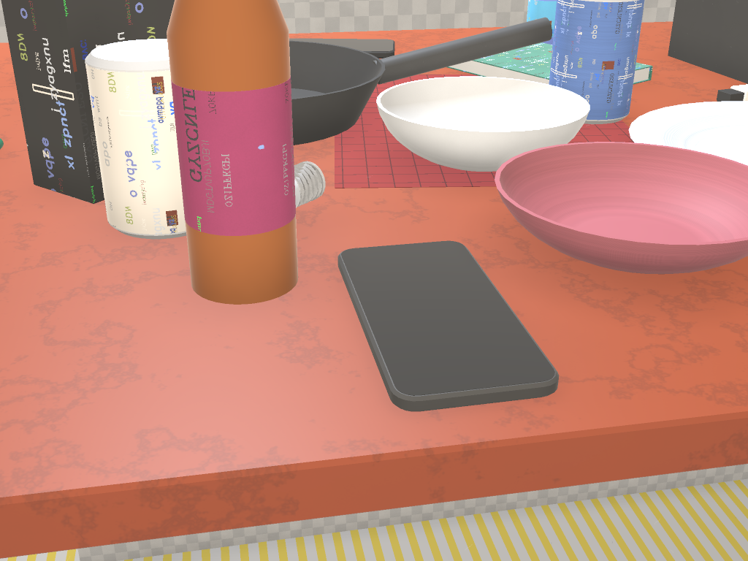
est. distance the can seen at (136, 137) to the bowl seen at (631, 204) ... 32.1 centimetres
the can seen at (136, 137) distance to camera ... 51.4 centimetres
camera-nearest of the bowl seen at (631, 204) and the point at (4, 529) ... the point at (4, 529)
